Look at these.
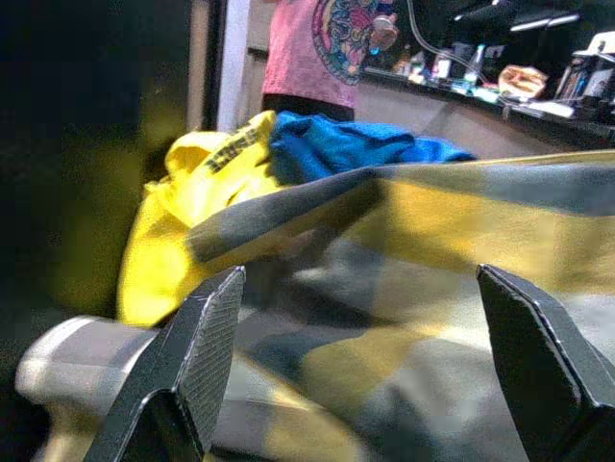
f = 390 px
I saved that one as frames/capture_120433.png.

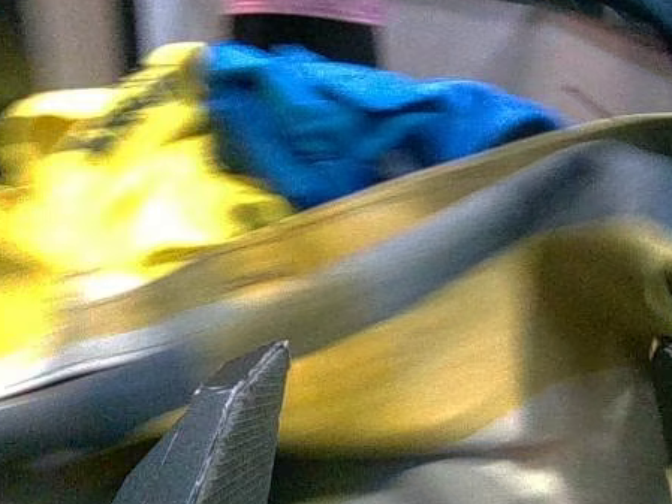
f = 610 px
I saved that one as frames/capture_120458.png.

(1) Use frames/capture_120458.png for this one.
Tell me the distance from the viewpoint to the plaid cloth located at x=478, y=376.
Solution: about 12.0cm
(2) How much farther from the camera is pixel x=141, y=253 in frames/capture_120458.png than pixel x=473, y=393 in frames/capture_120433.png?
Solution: 16.5cm
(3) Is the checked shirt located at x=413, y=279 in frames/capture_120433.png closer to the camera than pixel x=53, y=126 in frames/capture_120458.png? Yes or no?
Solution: yes
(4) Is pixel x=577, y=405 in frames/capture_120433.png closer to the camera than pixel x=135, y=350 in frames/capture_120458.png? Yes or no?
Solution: yes
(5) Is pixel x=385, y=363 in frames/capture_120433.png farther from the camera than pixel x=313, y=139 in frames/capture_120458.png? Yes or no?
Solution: no
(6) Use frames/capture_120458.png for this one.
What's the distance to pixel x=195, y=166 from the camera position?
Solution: about 35.6cm
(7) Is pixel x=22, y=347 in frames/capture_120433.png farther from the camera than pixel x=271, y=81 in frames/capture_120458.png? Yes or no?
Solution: no
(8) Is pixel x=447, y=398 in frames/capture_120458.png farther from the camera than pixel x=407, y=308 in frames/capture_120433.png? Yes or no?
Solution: no
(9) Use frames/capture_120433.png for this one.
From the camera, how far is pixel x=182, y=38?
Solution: about 34.2cm
